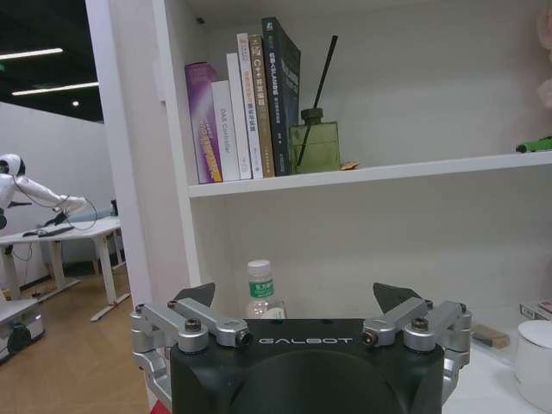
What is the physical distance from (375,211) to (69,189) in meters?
4.907

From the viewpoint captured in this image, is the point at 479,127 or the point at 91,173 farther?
the point at 91,173

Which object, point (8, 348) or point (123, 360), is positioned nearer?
point (123, 360)

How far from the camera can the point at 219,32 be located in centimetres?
72.8

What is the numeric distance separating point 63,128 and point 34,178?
0.943 metres

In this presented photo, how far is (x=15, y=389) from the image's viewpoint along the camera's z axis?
1980 mm

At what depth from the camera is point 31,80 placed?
226.24 inches

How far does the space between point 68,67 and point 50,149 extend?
2.581 m

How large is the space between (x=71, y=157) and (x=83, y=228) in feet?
7.020

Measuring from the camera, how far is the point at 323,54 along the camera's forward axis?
725mm

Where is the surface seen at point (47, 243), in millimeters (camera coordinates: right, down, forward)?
(-2827, 390, 4117)

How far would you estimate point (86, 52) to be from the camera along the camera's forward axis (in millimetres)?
5507

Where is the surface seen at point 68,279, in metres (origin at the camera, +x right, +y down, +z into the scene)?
(-2.507, 0.816, 4.030)

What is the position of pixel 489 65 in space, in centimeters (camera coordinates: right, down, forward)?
(44.3, -30.7, 70.1)

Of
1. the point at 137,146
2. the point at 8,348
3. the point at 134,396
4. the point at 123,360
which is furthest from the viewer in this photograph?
the point at 8,348

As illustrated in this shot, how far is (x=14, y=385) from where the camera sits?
2.021 m

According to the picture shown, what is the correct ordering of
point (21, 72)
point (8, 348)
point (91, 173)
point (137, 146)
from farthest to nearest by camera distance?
point (21, 72)
point (91, 173)
point (8, 348)
point (137, 146)

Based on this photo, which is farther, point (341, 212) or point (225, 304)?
point (341, 212)

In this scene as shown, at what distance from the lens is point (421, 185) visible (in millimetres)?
745

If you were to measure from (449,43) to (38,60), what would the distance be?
7.468 meters

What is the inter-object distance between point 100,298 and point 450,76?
3.564 m

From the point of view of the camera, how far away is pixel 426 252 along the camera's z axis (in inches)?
30.07

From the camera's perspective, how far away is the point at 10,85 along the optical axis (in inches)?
216.05
